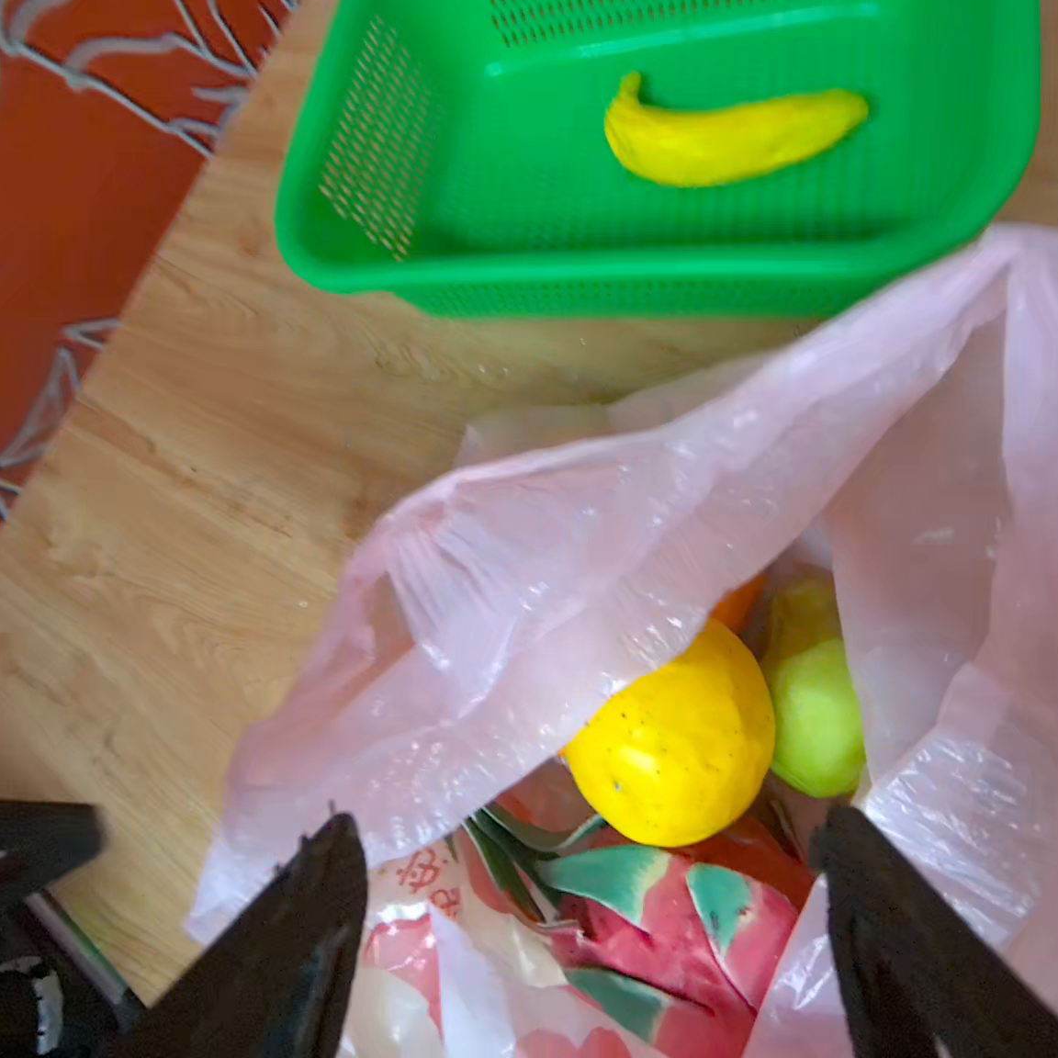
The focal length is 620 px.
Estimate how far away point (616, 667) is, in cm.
18.7
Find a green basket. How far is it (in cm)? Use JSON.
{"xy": [460, 195], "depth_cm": 44.0}
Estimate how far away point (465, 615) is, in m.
0.20
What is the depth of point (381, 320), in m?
0.44
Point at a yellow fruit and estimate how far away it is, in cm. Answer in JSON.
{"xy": [668, 761], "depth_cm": 20.2}
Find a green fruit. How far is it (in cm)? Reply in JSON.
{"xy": [821, 753], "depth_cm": 23.1}
